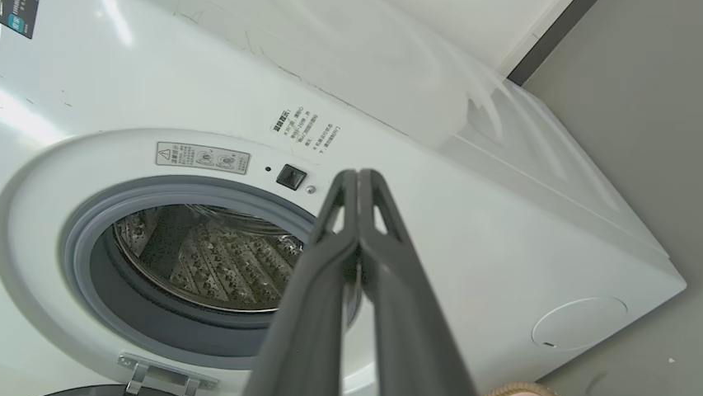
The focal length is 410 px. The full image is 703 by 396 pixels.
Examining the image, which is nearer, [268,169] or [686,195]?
[268,169]

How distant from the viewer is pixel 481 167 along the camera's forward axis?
0.371 m

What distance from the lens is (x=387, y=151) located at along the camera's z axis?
1.107 feet

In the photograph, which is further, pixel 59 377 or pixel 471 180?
pixel 59 377

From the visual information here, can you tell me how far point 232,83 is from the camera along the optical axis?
29.8 centimetres

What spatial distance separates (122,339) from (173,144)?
0.349 m

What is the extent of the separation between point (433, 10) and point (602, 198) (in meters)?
0.532

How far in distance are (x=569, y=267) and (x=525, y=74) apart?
2.102 ft

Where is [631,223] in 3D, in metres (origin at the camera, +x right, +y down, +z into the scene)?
(0.375, 0.034, 0.540)

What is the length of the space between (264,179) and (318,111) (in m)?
0.102

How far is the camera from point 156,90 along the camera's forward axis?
0.303m

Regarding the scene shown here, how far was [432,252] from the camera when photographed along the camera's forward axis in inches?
16.51

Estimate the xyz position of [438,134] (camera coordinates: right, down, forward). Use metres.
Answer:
(0.081, -0.060, 0.376)

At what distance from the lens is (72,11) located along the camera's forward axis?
265 millimetres

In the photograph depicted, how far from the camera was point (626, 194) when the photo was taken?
61.6 centimetres

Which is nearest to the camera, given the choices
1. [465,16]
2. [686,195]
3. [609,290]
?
[609,290]

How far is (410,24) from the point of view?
69.3cm

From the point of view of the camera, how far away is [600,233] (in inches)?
16.95

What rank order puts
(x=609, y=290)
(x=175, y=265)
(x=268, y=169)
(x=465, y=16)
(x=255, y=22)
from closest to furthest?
(x=255, y=22), (x=268, y=169), (x=609, y=290), (x=175, y=265), (x=465, y=16)

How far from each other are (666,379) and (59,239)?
27.54 inches

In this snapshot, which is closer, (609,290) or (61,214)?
(61,214)

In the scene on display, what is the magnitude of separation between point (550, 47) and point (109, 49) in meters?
0.907

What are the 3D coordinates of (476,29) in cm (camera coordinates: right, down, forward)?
(27.9, -37.5, 87.0)
